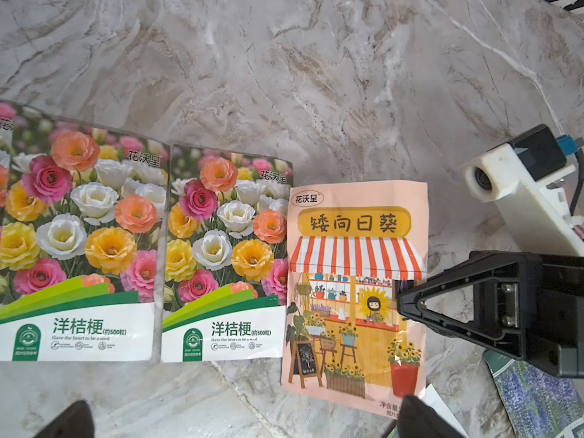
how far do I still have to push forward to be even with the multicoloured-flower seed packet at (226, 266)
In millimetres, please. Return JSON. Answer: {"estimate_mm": 171}
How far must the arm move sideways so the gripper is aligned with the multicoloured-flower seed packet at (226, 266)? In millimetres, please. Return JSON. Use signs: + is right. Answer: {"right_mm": -18}
